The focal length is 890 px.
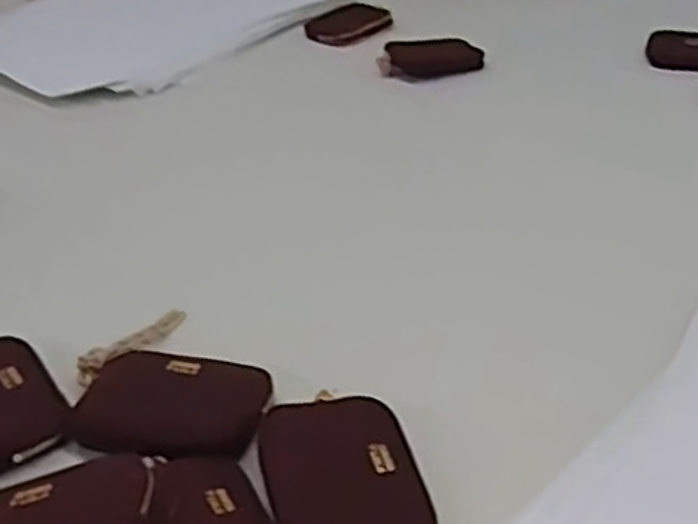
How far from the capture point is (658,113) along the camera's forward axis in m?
0.927

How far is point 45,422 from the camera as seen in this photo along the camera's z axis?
0.557 metres

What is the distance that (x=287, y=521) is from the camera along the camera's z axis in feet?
1.520

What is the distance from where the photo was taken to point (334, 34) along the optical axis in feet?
3.797

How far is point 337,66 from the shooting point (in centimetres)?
105.7

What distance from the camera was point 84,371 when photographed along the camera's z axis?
23.28 inches

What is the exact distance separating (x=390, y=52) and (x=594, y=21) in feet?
1.101

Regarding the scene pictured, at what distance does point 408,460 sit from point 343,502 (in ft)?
0.155

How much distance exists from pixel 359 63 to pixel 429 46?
0.086 m

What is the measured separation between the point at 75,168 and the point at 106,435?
424 mm

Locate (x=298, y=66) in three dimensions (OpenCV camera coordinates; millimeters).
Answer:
(-58, -229, 1054)

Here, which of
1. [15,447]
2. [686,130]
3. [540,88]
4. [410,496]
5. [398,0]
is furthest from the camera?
[398,0]

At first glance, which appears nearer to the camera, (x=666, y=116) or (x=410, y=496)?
(x=410, y=496)

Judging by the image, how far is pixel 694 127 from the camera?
2.956 ft

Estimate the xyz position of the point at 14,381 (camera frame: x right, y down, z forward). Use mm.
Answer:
(-208, 75, 578)

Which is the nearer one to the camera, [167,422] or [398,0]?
[167,422]

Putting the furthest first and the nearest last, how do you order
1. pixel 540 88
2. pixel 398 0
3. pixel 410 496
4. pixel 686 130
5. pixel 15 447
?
pixel 398 0
pixel 540 88
pixel 686 130
pixel 15 447
pixel 410 496

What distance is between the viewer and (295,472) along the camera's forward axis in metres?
0.484

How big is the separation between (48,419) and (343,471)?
0.194 metres

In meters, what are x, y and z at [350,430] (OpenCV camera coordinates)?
(0.001, 0.096, 0.505)

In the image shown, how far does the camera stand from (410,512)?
0.475 m

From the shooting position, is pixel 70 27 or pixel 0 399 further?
pixel 70 27
